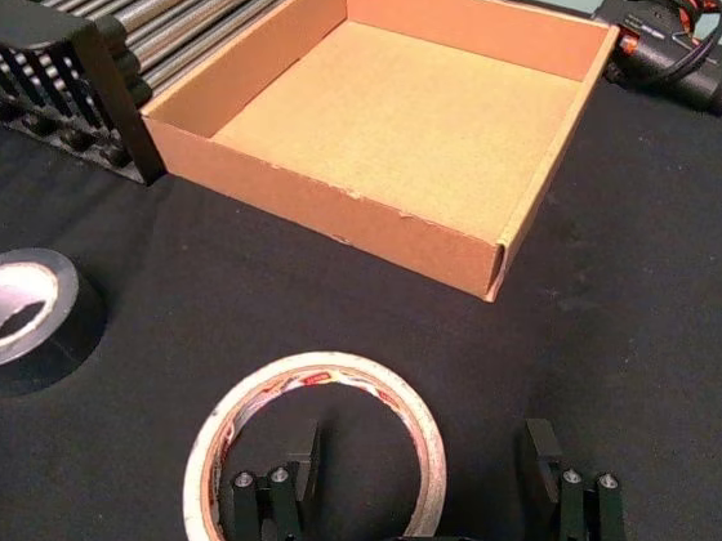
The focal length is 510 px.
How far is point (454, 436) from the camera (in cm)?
19.5
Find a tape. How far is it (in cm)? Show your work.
Pixel: (47, 318)
Opposite edges: (47, 250), (47, 385)
Size in the image = 385 - 250 = 135 px
Actual size ≈ 5.8 cm
Distance from the camera = focal length × actual size / size in the image = 510 × 5.8 / 135 = 21.9 cm
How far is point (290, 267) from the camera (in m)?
0.245
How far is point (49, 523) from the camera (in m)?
0.177
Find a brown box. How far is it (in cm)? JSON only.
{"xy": [393, 113], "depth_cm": 31.4}
